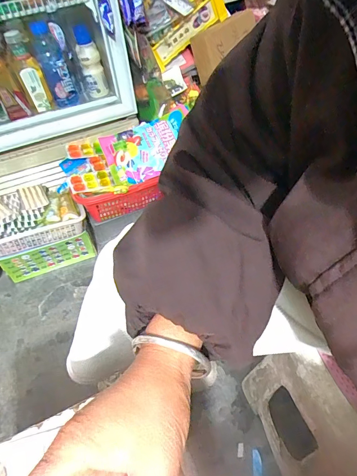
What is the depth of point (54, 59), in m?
0.865
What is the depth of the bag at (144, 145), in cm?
90.7
